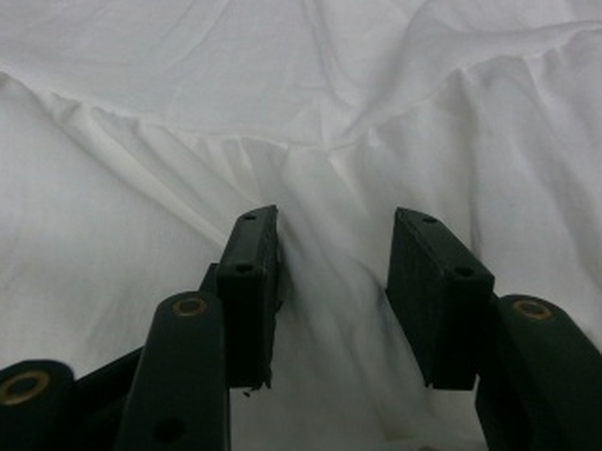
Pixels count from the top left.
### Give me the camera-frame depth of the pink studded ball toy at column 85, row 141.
I'd need a view that shows the pink studded ball toy, and this one doesn't.

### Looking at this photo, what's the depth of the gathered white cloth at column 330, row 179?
13.1 cm or so.

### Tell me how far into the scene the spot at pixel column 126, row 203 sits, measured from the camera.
It's roughly 13.0 cm from the lens.

